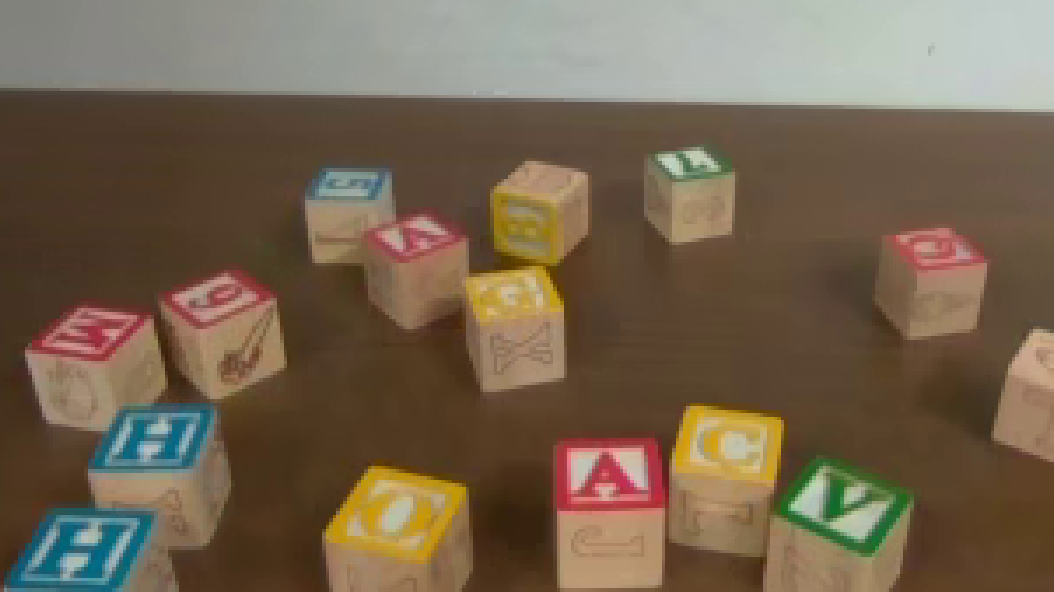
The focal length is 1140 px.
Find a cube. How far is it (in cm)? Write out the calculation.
Pixel: (611, 509)
Opposite edges: (609, 439), (609, 586)
Size in the image = 586 - 439 = 147 px
Real size ≈ 4.1 cm
Distance = focal length * real size / size in the image = 1140 * 4.1 / 147 = 31.8 cm
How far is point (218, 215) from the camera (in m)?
0.513
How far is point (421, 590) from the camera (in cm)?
29.7
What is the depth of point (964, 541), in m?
0.342
